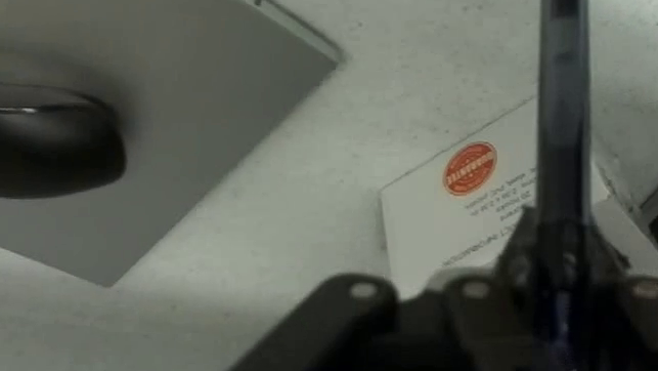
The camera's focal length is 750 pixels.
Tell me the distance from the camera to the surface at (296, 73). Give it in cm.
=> 38.6
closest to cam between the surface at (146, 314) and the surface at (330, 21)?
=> surface at (330, 21)
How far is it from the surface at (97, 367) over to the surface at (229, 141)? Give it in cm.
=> 27.3
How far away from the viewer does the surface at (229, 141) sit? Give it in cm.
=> 42.1
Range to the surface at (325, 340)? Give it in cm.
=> 11.3
